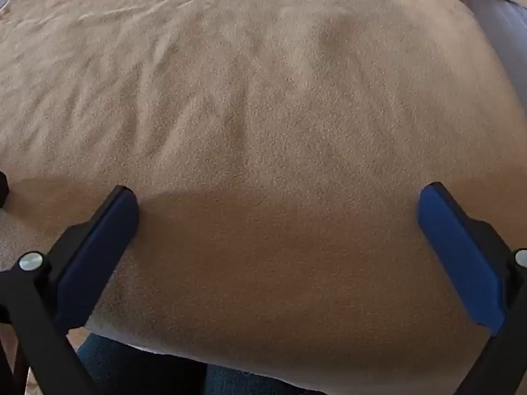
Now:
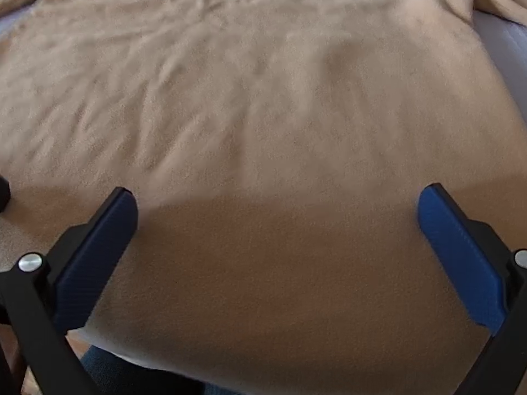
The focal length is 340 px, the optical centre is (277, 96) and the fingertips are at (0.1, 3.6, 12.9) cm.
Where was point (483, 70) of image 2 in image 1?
[478, 48]
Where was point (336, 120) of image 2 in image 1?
[335, 99]
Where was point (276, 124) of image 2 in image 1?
[276, 103]
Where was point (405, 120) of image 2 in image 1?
[404, 98]
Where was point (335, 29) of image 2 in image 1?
[329, 5]
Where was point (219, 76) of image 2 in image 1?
[215, 55]
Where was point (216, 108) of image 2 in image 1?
[213, 89]
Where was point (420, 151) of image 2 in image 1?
[420, 130]
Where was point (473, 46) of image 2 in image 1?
[467, 23]
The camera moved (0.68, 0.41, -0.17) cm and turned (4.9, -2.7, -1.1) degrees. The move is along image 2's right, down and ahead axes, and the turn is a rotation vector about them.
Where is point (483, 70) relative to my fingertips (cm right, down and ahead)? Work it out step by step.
In image 1: (478, 48)
Lens distortion: noticeable, but triangulation still works here
Corrected for the turn = (478, 48) rotated by (-4.9, 2.7, 1.1) degrees = (499, 80)
Disparity in x = 499 − 483 = 16 px
Pixels from centre = 499 − 277 = 222 px
Depth = (focal length × move right − pixels from centre × move ahead) / disparity = (340 × 0.68 − 222 × (-0.17)) / 16 = (231.2 − (-37.74)) / 16 = 268.94 / 16 = 16.8 cm
Right of the camera ≈ 11.8 cm
Down from the camera ≈ -1.5 cm
Offset = (right, down, depth) − fingertips = (11.8, -1.5, 16.8) − (0.1, 3.6, 12.9) = (11.7, -5.1, 3.9) cm
Between the fingers? no
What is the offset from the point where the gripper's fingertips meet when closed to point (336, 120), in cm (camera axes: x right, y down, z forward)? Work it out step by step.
In image 1: (335, 99)
Lens distortion: small
Corrected for the turn = (335, 99) rotated by (-4.9, 2.7, 1.1) degrees = (352, 130)
Disparity in x = 352 − 336 = 16 px
Pixels from centre = 352 − 277 = 75 px
Depth = (focal length × move right − pixels from centre × move ahead) / disparity = (340 × 0.68 − 75 × (-0.17)) / 16 = (231.2 − (-12.75)) / 16 = 243.95 / 16 = 15.2 cm
Right of the camera = (x − centre x) × depth / focal length = (336 − 277) × 15.2 / 340 = 2.6 cm
Down from the camera = (y − centre y) × depth / focal length = (120 − 96) × 15.2 / 340 = 1.1 cm
Offset = (right, down, depth) − fingertips = (2.6, 1.1, 15.2) − (0.1, 3.6, 12.9) = (2.5, -2.5, 2.3) cm
Between the fingers? no
